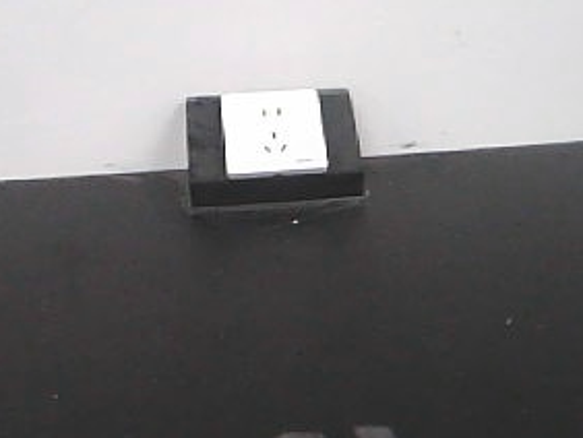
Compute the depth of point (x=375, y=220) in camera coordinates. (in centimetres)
It's roughly 81.5 cm from the lens.

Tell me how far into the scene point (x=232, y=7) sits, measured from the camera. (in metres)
The depth is 0.876 m.

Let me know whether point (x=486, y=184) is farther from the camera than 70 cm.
yes

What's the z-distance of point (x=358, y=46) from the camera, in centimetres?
About 90.4 cm from the camera.

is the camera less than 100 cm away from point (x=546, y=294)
yes

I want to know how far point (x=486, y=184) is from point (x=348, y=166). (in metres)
Estimated: 0.123 m.

